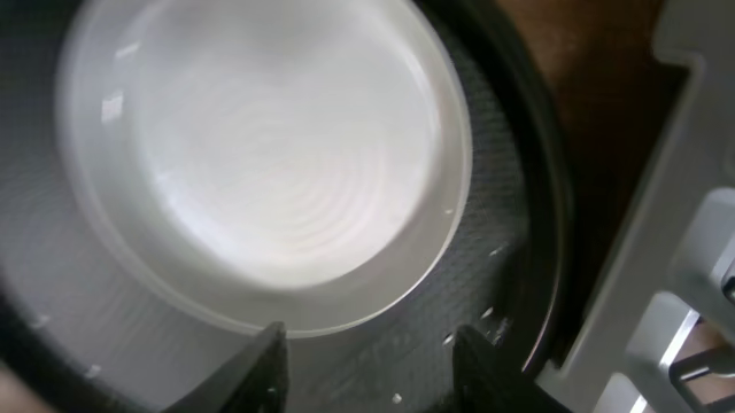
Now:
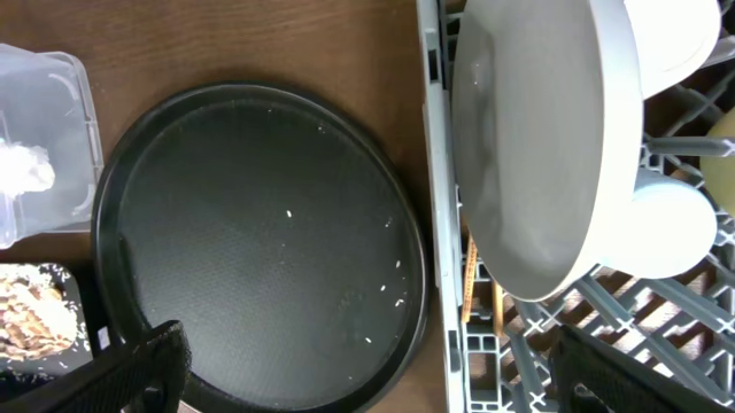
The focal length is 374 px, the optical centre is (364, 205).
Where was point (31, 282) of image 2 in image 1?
out of view
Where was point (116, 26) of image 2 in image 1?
out of view
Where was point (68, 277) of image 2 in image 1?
out of view
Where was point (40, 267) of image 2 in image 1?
out of view
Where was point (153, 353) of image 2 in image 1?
on the gripper
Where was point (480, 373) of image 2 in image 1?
out of view
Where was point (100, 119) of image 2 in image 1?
out of view
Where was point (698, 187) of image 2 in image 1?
out of view
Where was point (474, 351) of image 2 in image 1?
out of view
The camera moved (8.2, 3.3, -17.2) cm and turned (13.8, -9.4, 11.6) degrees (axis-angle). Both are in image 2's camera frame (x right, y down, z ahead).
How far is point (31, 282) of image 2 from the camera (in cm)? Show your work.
In image 1: out of view, so can't triangulate
Depth by eye ~ 45.2 cm
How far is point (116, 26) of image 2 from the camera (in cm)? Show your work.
In image 1: out of view, so can't triangulate
Depth by eye ~ 37.9 cm
